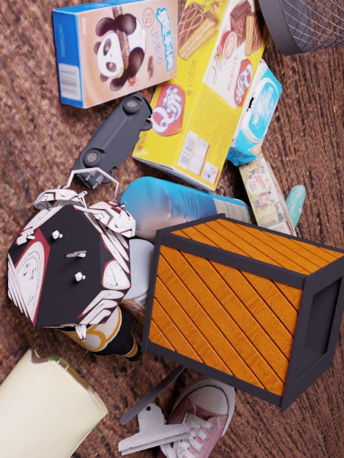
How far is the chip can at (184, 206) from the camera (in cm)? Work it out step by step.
Opposite edges: (135, 228), (248, 207)
Physical span across the line of sight ~ 14.5 cm
Span in the image = sqrt((248 - 135)**2 + (228 - 207)**2) = 115 px
Focal length ~ 620 px
Depth = focal length * physical span / span in the image = 620 * 14.5 / 115 = 78.2 cm
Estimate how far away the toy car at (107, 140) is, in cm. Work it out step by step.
Opposite edges: (146, 100), (81, 183)
Physical span across the line of sight ~ 10.9 cm
Span in the image = sqrt((146 - 81)**2 + (183 - 100)**2) = 105 px
Depth = focal length * physical span / span in the image = 620 * 10.9 / 105 = 64.4 cm
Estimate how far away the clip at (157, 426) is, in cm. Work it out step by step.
Opposite edges: (118, 448), (190, 428)
Physical span across the line of sight ~ 10.4 cm
Span in the image = sqrt((190 - 118)**2 + (448 - 428)**2) = 75 px
Depth = focal length * physical span / span in the image = 620 * 10.4 / 75 = 86.0 cm
